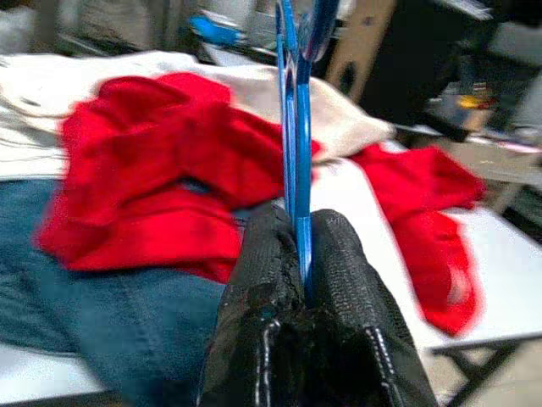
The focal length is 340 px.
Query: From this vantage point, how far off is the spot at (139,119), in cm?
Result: about 27 cm
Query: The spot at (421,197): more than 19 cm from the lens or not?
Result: yep
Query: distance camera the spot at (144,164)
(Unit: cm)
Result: about 23 cm
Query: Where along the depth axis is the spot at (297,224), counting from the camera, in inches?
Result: about 3 in
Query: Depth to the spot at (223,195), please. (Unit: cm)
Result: about 26 cm
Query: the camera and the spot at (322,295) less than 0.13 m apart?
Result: yep
